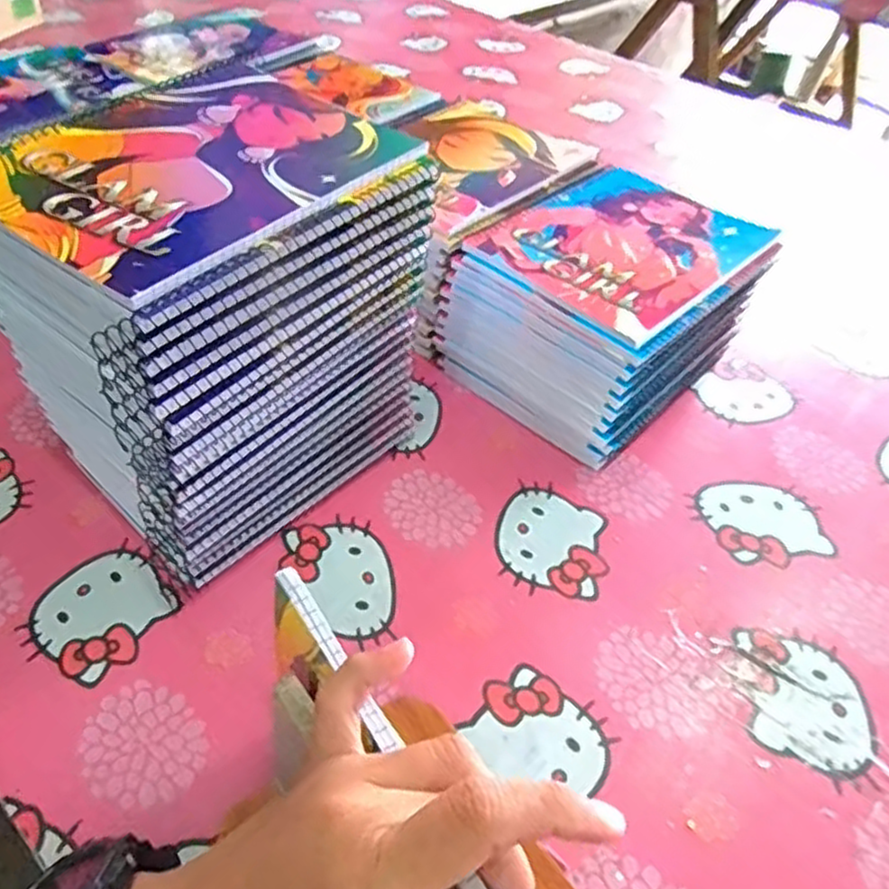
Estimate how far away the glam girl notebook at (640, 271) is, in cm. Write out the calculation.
Endpoints: (464, 249), (778, 231)
True size ≈ 23.2 cm
Apparent size = sqrt((778 - 464)^2 + (249 - 231)^2) = 315 px
Focal length ≈ 720 px
Depth = focal length * true size / apparent size = 720 * 23.2 / 315 = 53.0 cm
